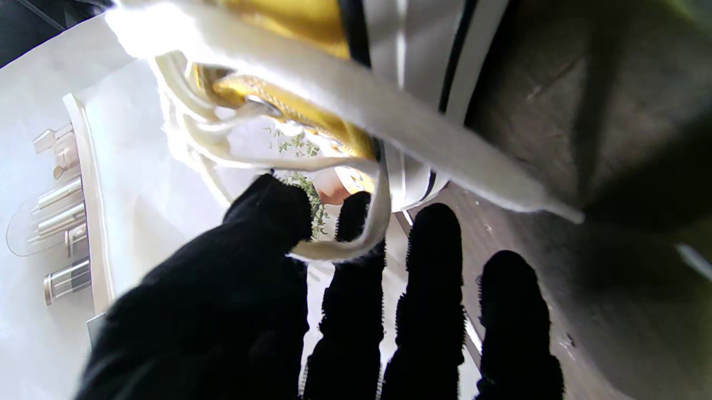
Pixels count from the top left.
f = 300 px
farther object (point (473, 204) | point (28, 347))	point (28, 347)
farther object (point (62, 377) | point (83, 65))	point (83, 65)
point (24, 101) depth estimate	63.1 centimeters
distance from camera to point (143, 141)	60.0 centimeters
